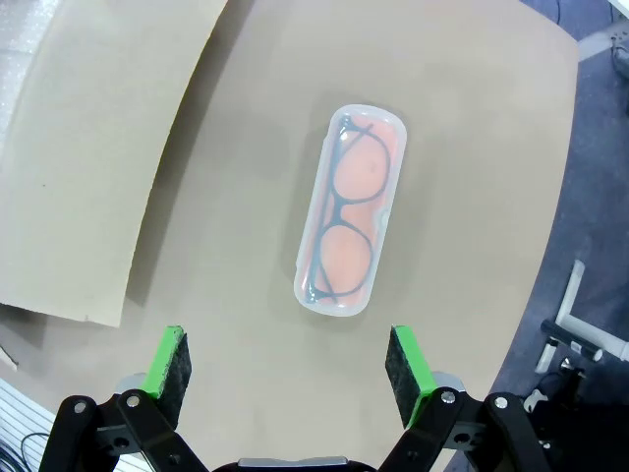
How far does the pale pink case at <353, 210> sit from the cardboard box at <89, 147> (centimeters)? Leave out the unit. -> 21
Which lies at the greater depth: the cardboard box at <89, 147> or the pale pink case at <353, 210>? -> pale pink case
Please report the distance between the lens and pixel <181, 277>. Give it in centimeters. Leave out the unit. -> 29
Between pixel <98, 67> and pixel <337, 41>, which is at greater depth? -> pixel <337, 41>
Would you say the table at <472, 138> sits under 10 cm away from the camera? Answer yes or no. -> No
